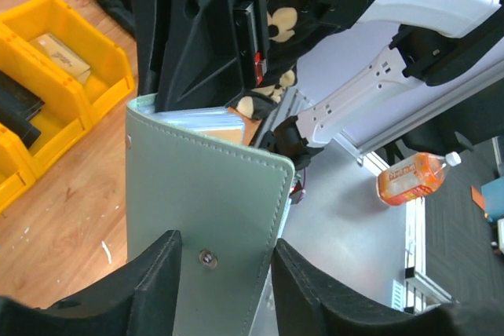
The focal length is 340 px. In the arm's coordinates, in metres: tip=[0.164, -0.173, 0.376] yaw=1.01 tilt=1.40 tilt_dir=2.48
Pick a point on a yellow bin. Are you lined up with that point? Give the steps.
Yellow bin: pixel (0, 176)
Going straight down, the gripper lands at: (225, 234)
Offset right in the image ≈ -0.144 m
Offset up in the image ≈ 0.168 m
Image right, in the arm's axes = (cos(yaw), sin(yaw)) = (cos(1.01), sin(1.01)) = (0.532, 0.847)
Image up, in the arm's axes = (-sin(yaw), cos(yaw)) = (-0.847, 0.532)
Move = offset right × image right + offset up × image up = -0.144 × (0.532, 0.847) + 0.168 × (-0.847, 0.532) = (-0.219, -0.033) m
Target = tip + move = (0.164, -0.173) + (-0.219, -0.033) = (-0.055, -0.206) m
Distance to move = √((-0.219)² + (-0.033)²) = 0.221 m
Lined up (within 0.02 m)? 0.221 ≥ 0.02, so no
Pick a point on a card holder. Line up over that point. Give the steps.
Card holder: pixel (208, 184)
Going straight down, the gripper lands at: (225, 234)
Offset right in the image ≈ -0.018 m
Offset up in the image ≈ 0.011 m
Image right, in the arm's axes = (cos(yaw), sin(yaw)) = (cos(1.01), sin(1.01)) = (0.532, 0.847)
Image up, in the arm's axes = (-sin(yaw), cos(yaw)) = (-0.847, 0.532)
Move = offset right × image right + offset up × image up = -0.018 × (0.532, 0.847) + 0.011 × (-0.847, 0.532) = (-0.019, -0.009) m
Target = tip + move = (0.164, -0.173) + (-0.019, -0.009) = (0.145, -0.182) m
Distance to move = √((-0.019)² + (-0.009)²) = 0.021 m
Already lined up (within 0.02 m)? 0.021 ≥ 0.02, so no
